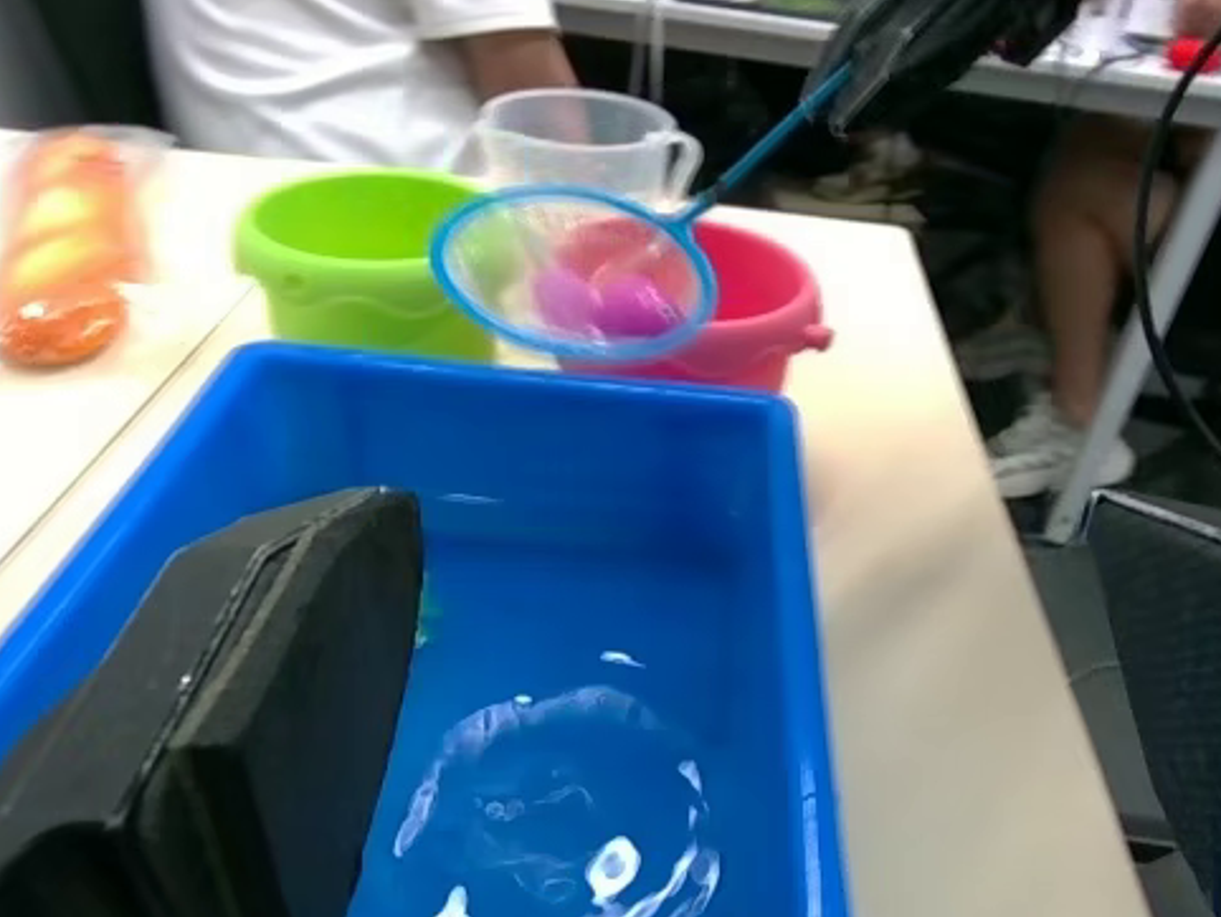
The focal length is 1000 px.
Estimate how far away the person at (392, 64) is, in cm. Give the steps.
Real span ≈ 37.8 cm
Edges: (153, 64), (571, 64)
Span in pixels = 571 − 153 = 418 px
Distance from the camera = focal length × real span ÷ span in pixels = 1000 × 37.8 ÷ 418 = 90.4 cm
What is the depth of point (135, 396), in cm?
45.7
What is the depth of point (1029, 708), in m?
0.360
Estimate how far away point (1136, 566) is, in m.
0.091
